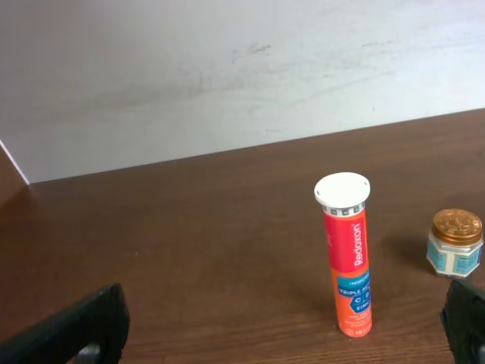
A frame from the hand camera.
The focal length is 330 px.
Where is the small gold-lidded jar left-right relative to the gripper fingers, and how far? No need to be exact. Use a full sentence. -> The sideways correction needed to align the end effector with the small gold-lidded jar is 5 inches right.
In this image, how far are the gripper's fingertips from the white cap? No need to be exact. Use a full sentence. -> Measured at the fingertips, my distance to the white cap is 5 inches.
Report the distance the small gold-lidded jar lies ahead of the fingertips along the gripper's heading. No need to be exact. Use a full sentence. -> To be level with the small gold-lidded jar, the gripper must still advance 6 inches.
